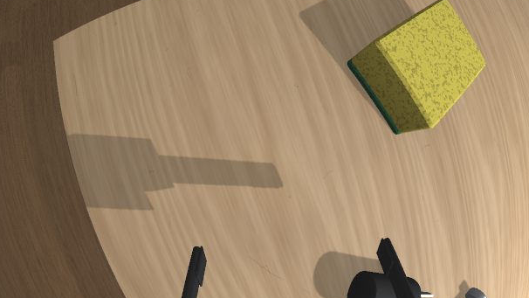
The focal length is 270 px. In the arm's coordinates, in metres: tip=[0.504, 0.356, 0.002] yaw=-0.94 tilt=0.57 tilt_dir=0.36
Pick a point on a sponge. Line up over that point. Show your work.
Sponge: pixel (419, 67)
Going straight down, the gripper lands at: (276, 231)
Offset right in the picture ≈ 0.077 m
Offset up in the picture ≈ 0.092 m
Picture right, in the arm's axes = (cos(yaw), sin(yaw)) = (cos(-0.94), sin(-0.94)) = (0.590, -0.808)
Picture up, in the arm's axes = (-sin(yaw), cos(yaw)) = (0.808, 0.590)
Move = offset right × picture right + offset up × picture up = 0.077 × (0.590, -0.808) + 0.092 × (0.808, 0.590) = (0.120, -0.008) m
Target = tip + move = (0.504, 0.356) + (0.120, -0.008) = (0.624, 0.348) m
Distance to move = √(0.120² + (-0.008)²) = 0.120 m
Lined up before the move (within 0.02 m)? 0.120 ≥ 0.02, so no
